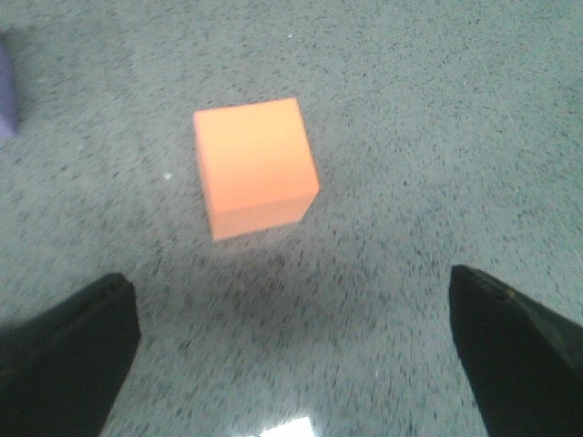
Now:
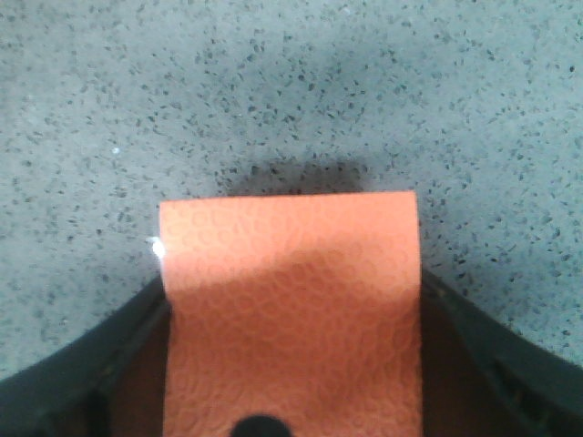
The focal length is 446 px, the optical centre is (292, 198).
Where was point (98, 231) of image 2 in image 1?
[131, 168]
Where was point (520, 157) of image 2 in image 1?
[346, 115]
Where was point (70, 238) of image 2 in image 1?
[115, 173]
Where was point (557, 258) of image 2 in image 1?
[371, 160]
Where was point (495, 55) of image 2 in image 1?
[327, 71]
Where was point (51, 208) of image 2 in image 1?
[102, 159]
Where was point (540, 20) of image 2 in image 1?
[345, 54]
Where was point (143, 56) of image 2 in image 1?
[145, 80]
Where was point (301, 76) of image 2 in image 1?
[232, 85]
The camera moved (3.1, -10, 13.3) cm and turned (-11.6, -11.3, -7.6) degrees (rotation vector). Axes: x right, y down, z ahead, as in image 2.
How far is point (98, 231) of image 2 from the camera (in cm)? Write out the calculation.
In image 1: (131, 168)
Lens distortion: small
Without the rotation = (131, 168) rotated by (11.6, 11.3, 7.6) degrees = (232, 63)
Parallax in y = 63 - 231 = -168 px
Pixels from centre = 63 - 198 = -135 px
Depth = (focal length · move down - pixels from centre · move ahead) / parallax = (446 · (-10) - (-135) · 13.3) / (-168) = (-4460 - (-1795.5)) / (-168) = -2664.5 / (-168) = 15.9 cm
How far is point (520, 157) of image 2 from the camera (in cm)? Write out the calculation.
In image 1: (346, 115)
Lens distortion: small
Without the rotation = (346, 115) rotated by (11.6, 11.3, 7.6) degrees = (463, 25)
Parallax in y = 25 - 157 = -132 px
Pixels from centre = 25 - 198 = -173 px
Depth = (focal length · move down - pixels from centre · move ahead) / parallax = (446 · (-10) - (-173) · 13.3) / (-132) = (-4460 - (-2300.9)) / (-132) = -2159.1 / (-132) = 16.4 cm
